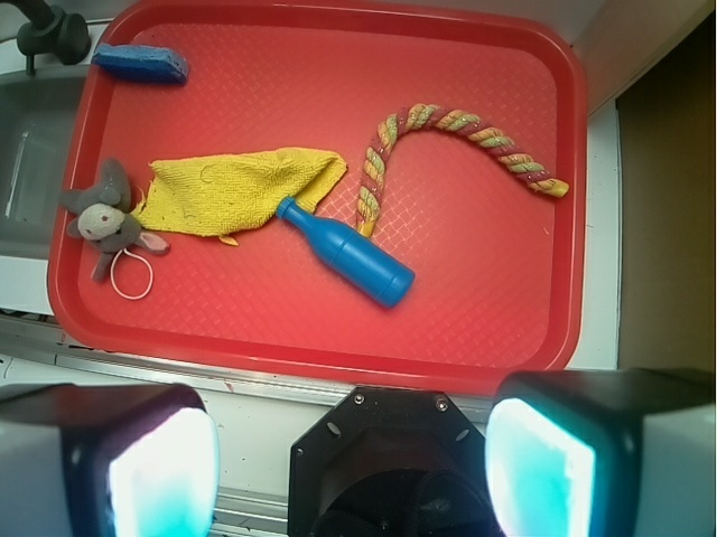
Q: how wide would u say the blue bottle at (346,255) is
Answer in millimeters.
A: 31 mm
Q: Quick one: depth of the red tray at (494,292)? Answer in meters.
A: 0.285 m
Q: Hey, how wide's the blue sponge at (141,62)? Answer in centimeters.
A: 3.1 cm
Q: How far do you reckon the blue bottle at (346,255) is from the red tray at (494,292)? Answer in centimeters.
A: 12.0 cm
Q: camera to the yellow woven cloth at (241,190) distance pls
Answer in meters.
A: 0.273 m
